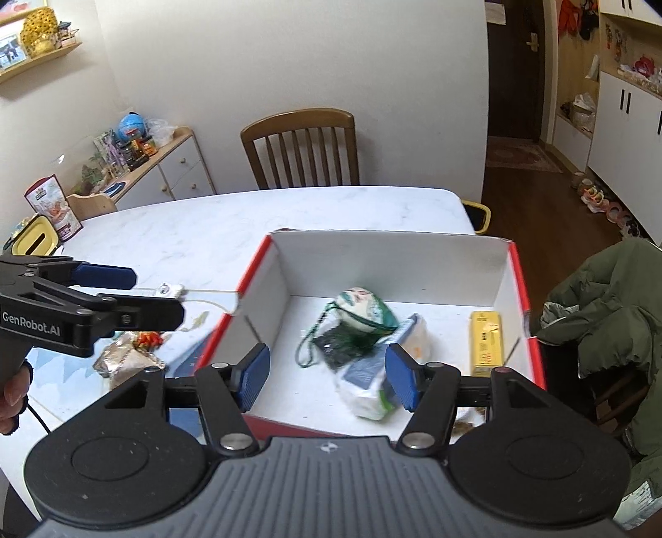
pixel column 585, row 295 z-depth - 50.0 centimetres.
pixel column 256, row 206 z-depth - 63.1 centimetres.
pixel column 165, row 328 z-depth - 15.5 centimetres.
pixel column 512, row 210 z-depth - 170.6 centimetres.
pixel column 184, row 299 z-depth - 46.4 centimetres.
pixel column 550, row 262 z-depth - 134.9 centimetres.
